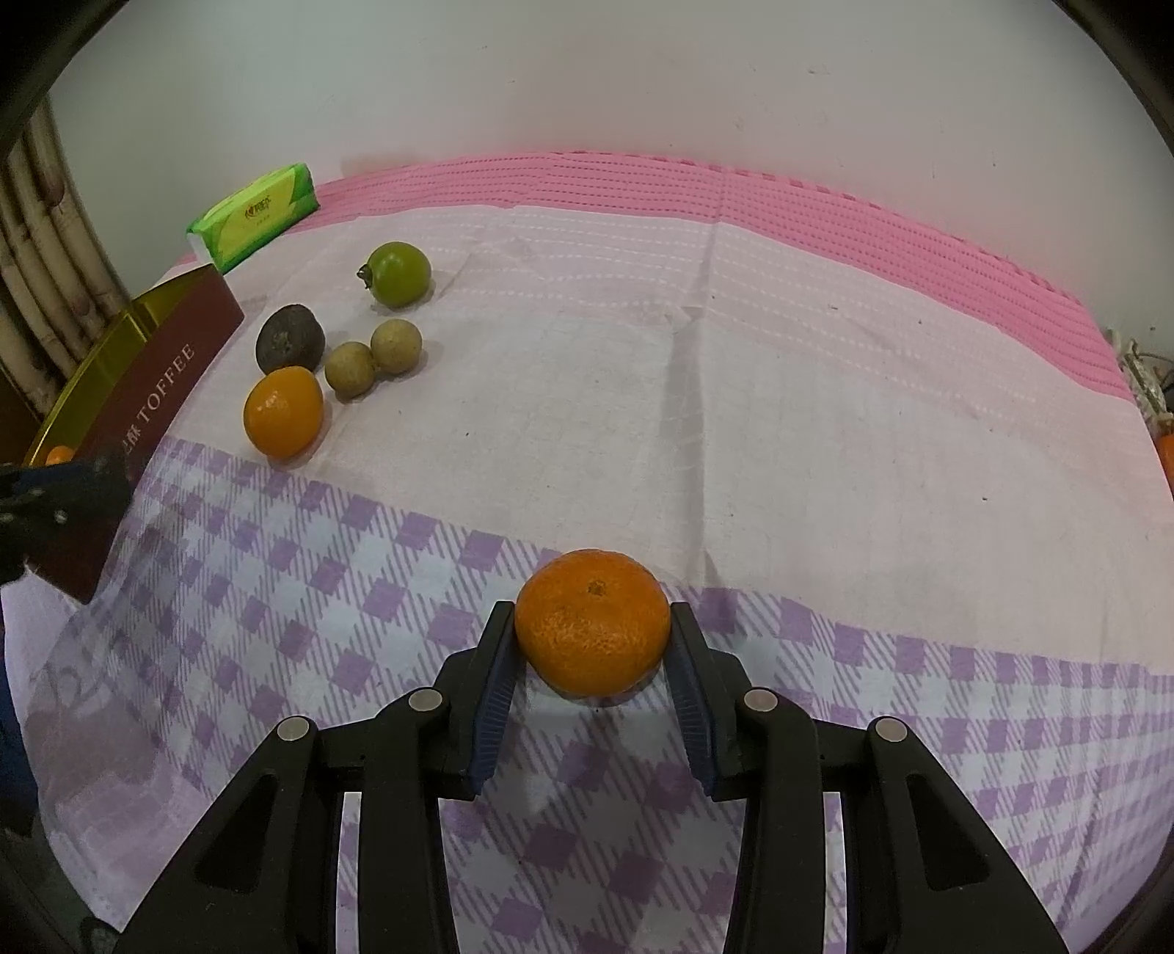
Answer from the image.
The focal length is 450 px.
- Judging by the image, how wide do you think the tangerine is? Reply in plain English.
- Measured across, the tangerine comes to 3.8 cm.
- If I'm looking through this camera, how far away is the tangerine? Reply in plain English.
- The camera sees the tangerine at a depth of 10.0 cm.
